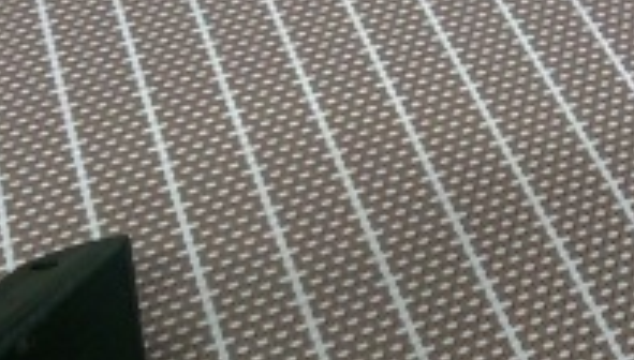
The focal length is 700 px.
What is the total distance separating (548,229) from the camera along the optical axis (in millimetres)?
102

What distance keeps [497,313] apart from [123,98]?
0.234 feet

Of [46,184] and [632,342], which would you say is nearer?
[632,342]

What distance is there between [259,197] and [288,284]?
0.02 metres

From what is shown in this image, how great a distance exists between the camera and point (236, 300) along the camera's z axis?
102mm

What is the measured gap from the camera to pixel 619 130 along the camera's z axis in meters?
0.11

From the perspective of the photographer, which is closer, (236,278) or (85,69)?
(236,278)

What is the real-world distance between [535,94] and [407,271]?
0.128 feet

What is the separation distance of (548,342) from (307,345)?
0.111 feet

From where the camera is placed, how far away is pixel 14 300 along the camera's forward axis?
74 mm

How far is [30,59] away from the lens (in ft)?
0.43

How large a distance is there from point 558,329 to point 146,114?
0.245 ft

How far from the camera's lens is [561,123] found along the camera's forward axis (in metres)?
0.11

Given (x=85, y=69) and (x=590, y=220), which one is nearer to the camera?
(x=590, y=220)

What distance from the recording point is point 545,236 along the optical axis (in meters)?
0.10

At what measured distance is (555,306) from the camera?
9.6 centimetres

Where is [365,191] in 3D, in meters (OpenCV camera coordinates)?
(0.008, 0.002, 0.109)

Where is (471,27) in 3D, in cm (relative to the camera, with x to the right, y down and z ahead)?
(2.8, -2.7, 12.4)

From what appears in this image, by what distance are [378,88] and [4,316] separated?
70 millimetres

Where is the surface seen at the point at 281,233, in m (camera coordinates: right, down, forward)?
(-0.005, 0.008, 0.107)

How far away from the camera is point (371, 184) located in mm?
110
